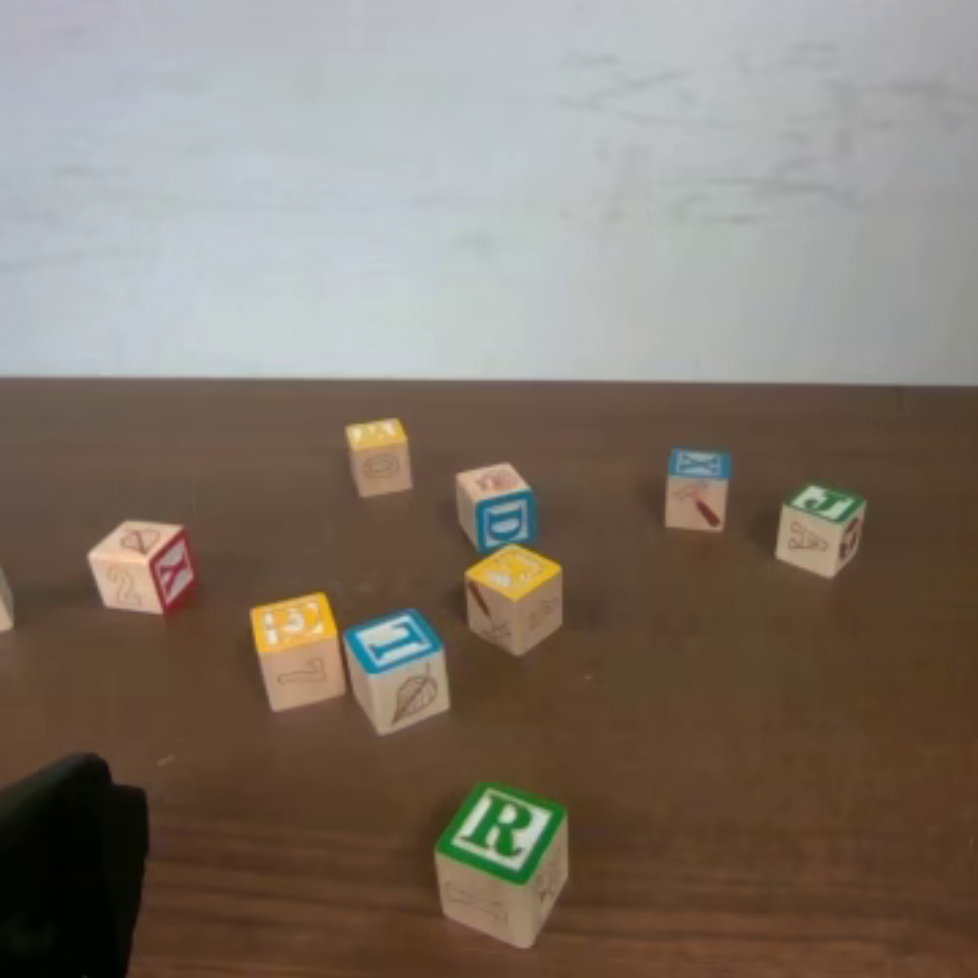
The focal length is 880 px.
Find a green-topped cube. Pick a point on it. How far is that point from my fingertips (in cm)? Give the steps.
Where the fingertips would meet: at (550, 810), depth ≈ 9.5 cm
Green-topped cube: at (501, 843), depth ≈ 25.5 cm
Forward = object depth - fingertip depth = 25.5 - 9.5 = 16.0 cm
Right of the fingertips ≈ -1.4 cm
Down from the fingertips ≈ 6.9 cm
Distance = sqrt(forward^2 + right^2 + down^2) = sqrt(16.0^2 + (-1.4)^2 + 6.9^2) = 17.5 cm
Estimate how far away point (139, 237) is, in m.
0.59
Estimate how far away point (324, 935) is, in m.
0.26
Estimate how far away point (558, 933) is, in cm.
26.2
